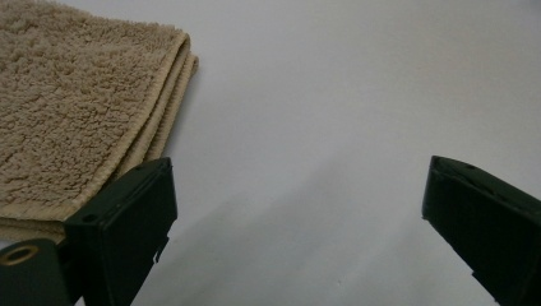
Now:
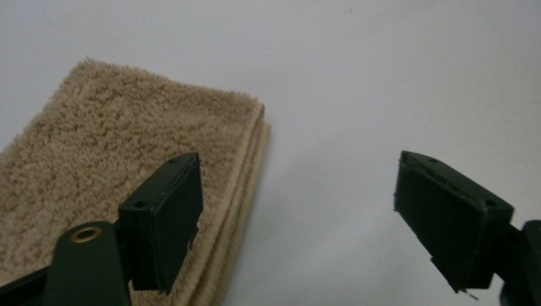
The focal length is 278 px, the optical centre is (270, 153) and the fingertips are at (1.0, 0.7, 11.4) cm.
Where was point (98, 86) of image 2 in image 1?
[9, 16]
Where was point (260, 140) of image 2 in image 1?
[186, 67]
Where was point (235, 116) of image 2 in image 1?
[159, 43]
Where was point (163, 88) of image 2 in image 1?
[85, 21]
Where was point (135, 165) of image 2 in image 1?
[51, 85]
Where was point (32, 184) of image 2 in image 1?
out of view
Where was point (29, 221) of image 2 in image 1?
out of view
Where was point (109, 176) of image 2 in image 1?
[18, 94]
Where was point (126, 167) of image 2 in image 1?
[40, 87]
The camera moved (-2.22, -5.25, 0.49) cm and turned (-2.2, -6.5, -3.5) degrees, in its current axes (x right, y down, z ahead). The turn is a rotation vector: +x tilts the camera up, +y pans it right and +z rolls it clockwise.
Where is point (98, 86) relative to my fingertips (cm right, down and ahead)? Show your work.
In image 1: (9, 16)
Lens distortion: small
Corrected for the turn = (9, 16) rotated by (2.2, 6.5, 3.5) degrees = (67, 2)
Parallax in y = 2 − 86 = -84 px
Pixels from centre = 2 − 153 = -151 px
Depth = (focal length × move down − pixels from centre × move ahead) ÷ parallax = (278 × (-5.25) − (-151) × 0.49) ÷ (-84) = (-1459.5 − (-73.99)) ÷ (-84) = -1385.51 ÷ (-84) = 16.5 cm
Right of the camera = (x − centre x) × depth ÷ focal length = (98 − 270) × 16.5 ÷ 278 = -10.2 cm
Down from the camera = (y − centre y) × depth ÷ focal length = (86 − 153) × 16.5 ÷ 278 = -4.0 cm
From the fingertips = (right, down, depth) − fingertips = (-10.2, -4.0, 16.5) − (1.0, 0.7, 11.4) = (-11.2, -4.7, 5.1) cm
If I closed now, would that point be between the fingertips? no
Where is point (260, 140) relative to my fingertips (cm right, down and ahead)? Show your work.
In image 1: (186, 67)
Lens distortion: small
Corrected for the turn = (186, 67) rotated by (2.2, 6.5, 3.5) degrees = (224, 54)
Parallax in y = 54 − 140 = -86 px
Pixels from centre = 54 − 153 = -99 px
Depth = (focal length × move down − pixels from centre × move ahead) ÷ parallax = (278 × (-5.25) − (-99) × 0.49) ÷ (-86) = (-1459.5 − (-48.51)) ÷ (-86) = -1410.99 ÷ (-86) = 16.4 cm
Right of the camera = (x − centre x) × depth ÷ focal length = (260 − 270) × 16.4 ÷ 278 = -0.6 cm
Down from the camera = (y − centre y) × depth ÷ focal length = (140 − 153) × 16.4 ÷ 278 = -0.8 cm
From the fingertips = (right, down, depth) − fingertips = (-0.6, -0.8, 16.4) − (1.0, 0.7, 11.4) = (-1.6, -1.5, 5.0) cm
If I closed now, would that point be between the fingertips? no
